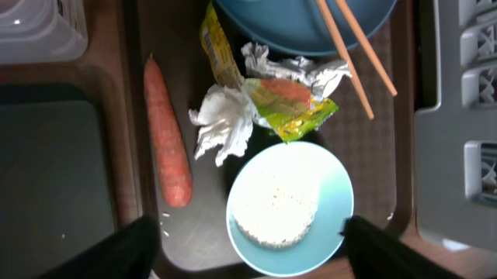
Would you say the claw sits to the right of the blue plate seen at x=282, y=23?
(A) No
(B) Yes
A
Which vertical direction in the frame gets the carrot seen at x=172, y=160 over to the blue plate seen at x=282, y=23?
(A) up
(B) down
A
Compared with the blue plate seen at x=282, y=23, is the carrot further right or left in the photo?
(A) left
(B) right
A
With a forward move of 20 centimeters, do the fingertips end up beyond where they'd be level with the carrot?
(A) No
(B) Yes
B
